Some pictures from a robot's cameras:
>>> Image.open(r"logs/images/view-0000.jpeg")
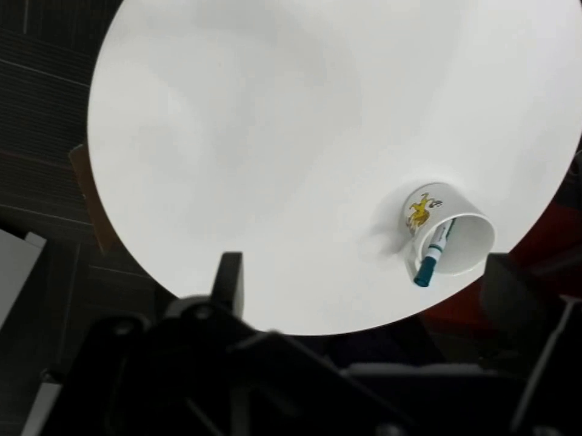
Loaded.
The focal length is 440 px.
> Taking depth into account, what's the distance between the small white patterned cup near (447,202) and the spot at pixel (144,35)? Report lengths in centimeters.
~38.0 centimetres
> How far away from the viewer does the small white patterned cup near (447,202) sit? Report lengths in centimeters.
It's roughly 53.1 centimetres from the lens.
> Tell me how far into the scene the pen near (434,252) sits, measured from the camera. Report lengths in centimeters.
It's 53.7 centimetres away.
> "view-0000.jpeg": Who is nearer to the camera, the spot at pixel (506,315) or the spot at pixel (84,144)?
The spot at pixel (506,315), I think.
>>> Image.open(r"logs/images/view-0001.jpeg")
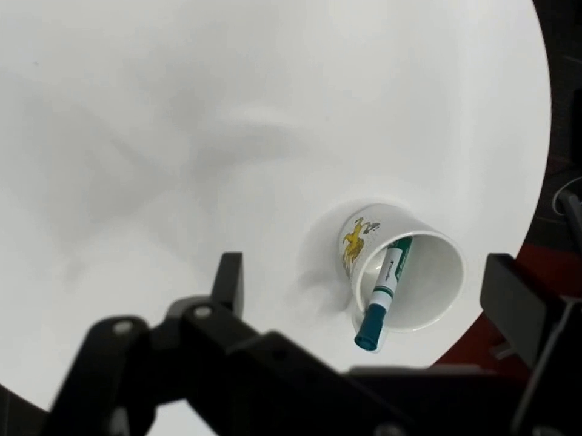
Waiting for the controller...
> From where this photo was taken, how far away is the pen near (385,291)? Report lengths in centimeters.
Approximately 36.9 centimetres.
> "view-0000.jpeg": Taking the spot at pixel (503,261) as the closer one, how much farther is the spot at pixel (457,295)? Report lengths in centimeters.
The spot at pixel (457,295) is 167.9 centimetres farther back.
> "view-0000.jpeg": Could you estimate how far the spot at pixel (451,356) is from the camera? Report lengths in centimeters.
Close to 204.8 centimetres.
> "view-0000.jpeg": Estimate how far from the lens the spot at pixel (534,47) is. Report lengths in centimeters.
Around 50.4 centimetres.
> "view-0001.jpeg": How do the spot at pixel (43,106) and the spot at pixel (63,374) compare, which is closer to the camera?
The spot at pixel (43,106).
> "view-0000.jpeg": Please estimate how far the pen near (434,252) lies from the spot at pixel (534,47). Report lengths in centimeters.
My estimate is 25.1 centimetres.
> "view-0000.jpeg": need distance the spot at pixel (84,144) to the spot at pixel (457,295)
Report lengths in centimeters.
The distance is about 149.9 centimetres.
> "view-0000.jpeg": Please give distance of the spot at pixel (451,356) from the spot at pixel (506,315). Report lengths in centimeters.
Roughly 210.1 centimetres.
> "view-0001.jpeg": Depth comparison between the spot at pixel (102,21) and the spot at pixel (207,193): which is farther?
The spot at pixel (207,193) is deeper.
